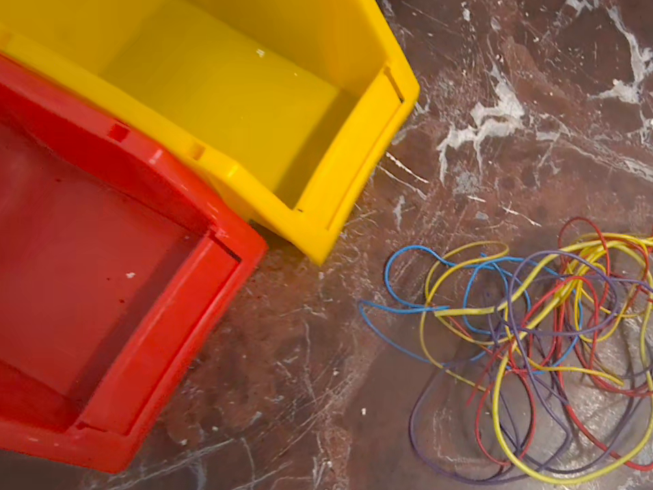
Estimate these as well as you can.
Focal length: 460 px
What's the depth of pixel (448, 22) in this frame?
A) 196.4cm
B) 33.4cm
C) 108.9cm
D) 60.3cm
B) 33.4cm
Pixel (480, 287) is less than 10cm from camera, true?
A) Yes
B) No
B) No
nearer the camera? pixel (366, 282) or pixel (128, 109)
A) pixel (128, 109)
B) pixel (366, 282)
A) pixel (128, 109)
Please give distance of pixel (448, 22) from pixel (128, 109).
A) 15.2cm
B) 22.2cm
B) 22.2cm
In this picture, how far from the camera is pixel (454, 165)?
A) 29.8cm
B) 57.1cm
A) 29.8cm
